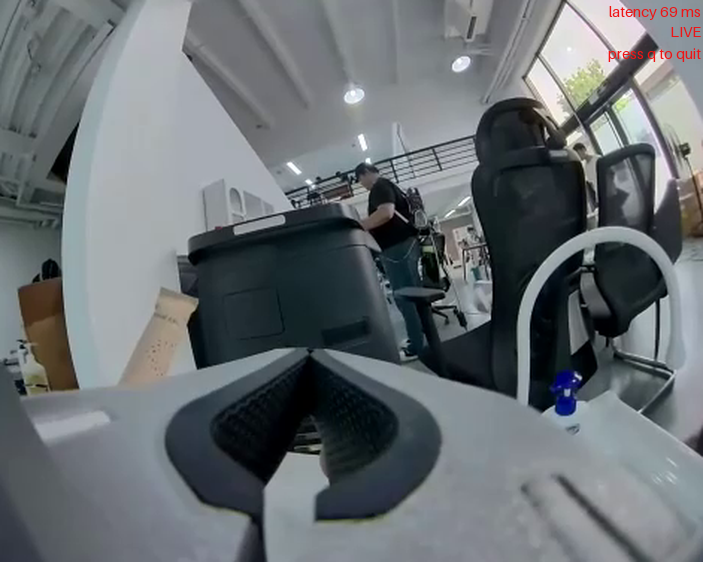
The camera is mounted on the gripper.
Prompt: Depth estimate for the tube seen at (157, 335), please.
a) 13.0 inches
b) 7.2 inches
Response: b

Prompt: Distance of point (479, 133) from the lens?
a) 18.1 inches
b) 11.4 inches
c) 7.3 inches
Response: a

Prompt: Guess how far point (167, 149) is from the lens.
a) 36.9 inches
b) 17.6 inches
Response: b

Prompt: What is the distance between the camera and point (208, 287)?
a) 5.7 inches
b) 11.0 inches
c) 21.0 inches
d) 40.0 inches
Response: c

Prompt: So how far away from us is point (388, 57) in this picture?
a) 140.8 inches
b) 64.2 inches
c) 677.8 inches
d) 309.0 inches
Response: a

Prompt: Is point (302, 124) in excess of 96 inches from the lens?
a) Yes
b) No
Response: a

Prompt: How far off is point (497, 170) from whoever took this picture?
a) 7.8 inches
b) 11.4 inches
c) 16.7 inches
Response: c

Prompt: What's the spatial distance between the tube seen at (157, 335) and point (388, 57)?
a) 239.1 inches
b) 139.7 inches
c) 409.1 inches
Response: a

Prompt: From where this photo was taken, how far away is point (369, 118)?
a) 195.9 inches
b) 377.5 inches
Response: a

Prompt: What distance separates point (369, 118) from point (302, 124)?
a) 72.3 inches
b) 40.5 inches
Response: a

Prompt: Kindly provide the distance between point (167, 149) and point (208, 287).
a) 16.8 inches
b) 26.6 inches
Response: a

